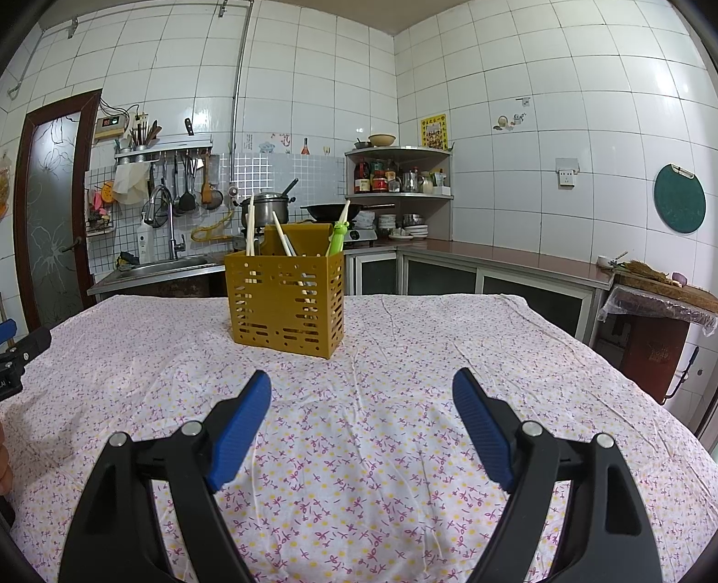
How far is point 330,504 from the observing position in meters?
0.151

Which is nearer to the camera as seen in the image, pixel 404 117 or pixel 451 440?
pixel 451 440

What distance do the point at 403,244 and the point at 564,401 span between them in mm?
1417

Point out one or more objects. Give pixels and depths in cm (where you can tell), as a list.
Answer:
- flowered tablecloth (387, 420): 23.8 cm
- mustard-yellow slotted utensil holder (286, 303): 35.6 cm
- green frog-topped utensil (338, 236): 39.0 cm
- wooden board (671, 291)

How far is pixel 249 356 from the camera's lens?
13.82 inches

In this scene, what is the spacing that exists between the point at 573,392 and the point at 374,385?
23.4cm

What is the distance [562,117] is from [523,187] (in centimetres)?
53.1

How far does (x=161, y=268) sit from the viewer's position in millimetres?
1094

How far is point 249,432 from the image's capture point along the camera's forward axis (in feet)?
0.274

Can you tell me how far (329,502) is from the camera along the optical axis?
0.502 feet

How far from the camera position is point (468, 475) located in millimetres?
167

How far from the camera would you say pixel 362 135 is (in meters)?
1.923

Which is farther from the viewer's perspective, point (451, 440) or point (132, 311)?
point (132, 311)

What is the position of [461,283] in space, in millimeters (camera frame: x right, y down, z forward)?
(480, -41, 1262)

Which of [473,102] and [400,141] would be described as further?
[400,141]

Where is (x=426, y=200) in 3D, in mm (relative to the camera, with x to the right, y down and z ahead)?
(507, -689, 2017)

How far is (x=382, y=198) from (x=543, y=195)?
1128 mm

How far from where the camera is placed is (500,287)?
42.60 inches
